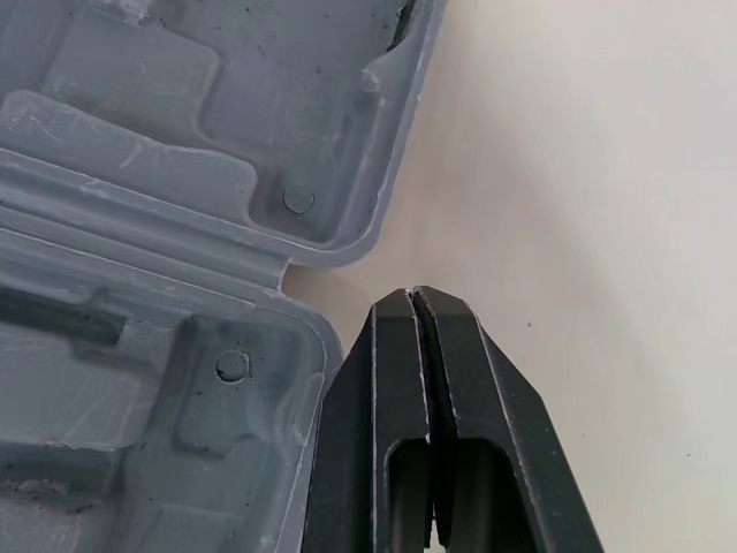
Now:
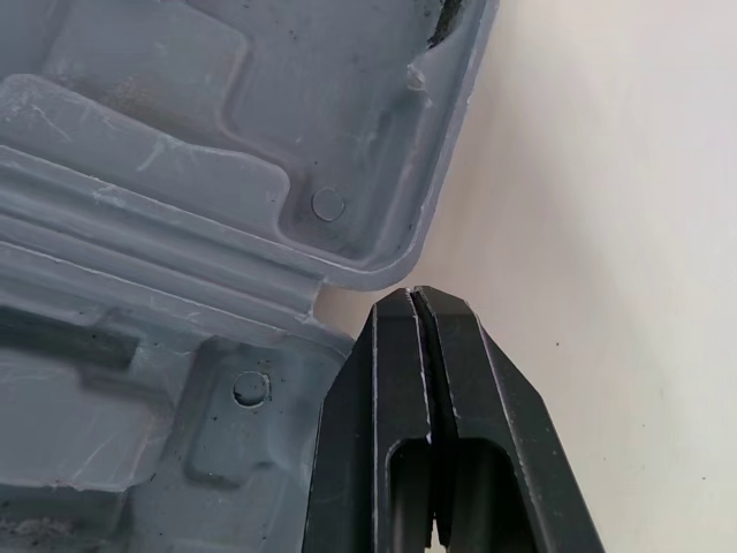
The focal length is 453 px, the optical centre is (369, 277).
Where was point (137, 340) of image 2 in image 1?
[124, 319]
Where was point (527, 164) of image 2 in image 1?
[487, 155]
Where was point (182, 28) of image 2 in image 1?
[161, 48]
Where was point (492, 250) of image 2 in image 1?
[455, 235]
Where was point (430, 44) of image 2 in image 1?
[387, 52]
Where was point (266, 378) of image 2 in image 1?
[246, 357]
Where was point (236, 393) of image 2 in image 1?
[219, 370]
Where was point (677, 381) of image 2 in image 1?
[653, 358]
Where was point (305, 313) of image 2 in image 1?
[274, 288]
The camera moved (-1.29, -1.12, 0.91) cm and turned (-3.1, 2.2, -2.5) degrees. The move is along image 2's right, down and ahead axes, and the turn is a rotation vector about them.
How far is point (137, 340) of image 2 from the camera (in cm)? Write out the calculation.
Same point in image 1: (124, 319)
Lens distortion: small
With the camera's turn undone = (124, 319) rotated by (3.1, -2.2, 2.5) degrees = (101, 284)
Parallax in y = 284 - 340 = -56 px
Pixels from centre = 284 - 277 = 7 px
Depth = (focal length * move down - pixels from centre * move ahead) / parallax = (453 * (-1.12) - 7 * 0.91) / (-56) = (-507.36 - 6.37) / (-56) = -513.73 / (-56) = 9.2 cm
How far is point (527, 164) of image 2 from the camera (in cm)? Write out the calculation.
Same point in image 1: (487, 155)
Lens distortion: small
With the camera's turn undone = (487, 155) rotated by (3.1, -2.2, 2.5) degrees = (476, 135)
Parallax in x = 476 - 527 = -51 px
Pixels from centre = 476 - 369 = 107 px
Depth = (focal length * move right - pixels from centre * move ahead) / parallax = (453 * (-1.29) - 107 * 0.91) / (-51) = (-584.37 - 97.37) / (-51) = -681.74 / (-51) = 13.4 cm
